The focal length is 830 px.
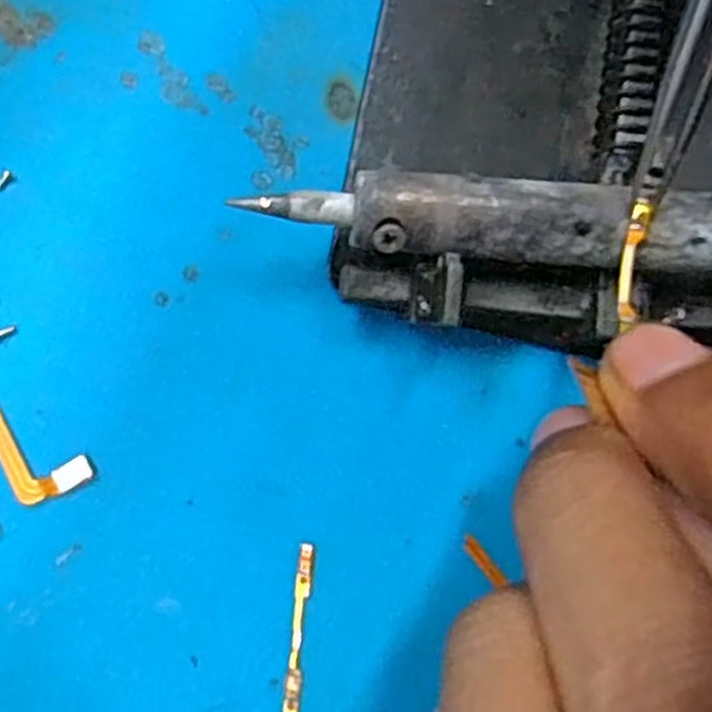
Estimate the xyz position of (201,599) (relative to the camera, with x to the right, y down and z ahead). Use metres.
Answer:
(-0.022, 0.034, 0.120)

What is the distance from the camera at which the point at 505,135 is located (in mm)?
131

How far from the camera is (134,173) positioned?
0.125 m

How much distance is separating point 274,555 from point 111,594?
24 millimetres

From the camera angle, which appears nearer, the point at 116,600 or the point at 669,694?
the point at 669,694

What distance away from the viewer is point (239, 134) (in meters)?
0.128

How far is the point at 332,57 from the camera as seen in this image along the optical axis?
131 mm

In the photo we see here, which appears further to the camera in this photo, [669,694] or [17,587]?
[17,587]

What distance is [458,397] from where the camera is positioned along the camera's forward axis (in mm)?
128

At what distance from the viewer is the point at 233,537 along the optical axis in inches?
4.81

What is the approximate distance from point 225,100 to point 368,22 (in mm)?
27

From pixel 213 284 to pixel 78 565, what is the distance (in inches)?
1.76

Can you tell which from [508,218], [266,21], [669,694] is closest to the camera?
[669,694]

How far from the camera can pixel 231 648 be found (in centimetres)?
12.0

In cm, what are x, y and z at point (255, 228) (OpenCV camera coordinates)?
(-1.6, -2.0, 12.6)

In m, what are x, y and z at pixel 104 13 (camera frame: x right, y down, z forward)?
(-0.041, -0.056, 0.126)

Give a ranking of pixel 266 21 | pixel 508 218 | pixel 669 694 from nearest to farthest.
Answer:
pixel 669 694 → pixel 508 218 → pixel 266 21

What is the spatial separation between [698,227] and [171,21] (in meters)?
0.085

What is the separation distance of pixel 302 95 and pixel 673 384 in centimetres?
7.2

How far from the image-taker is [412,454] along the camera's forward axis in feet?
0.415

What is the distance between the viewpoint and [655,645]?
68 mm
